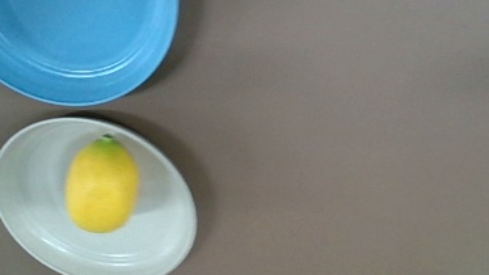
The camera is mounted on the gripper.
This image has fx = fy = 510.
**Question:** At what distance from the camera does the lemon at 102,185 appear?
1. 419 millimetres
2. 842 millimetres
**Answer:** 1.

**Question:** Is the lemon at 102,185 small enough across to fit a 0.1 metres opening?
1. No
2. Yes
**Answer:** 2.

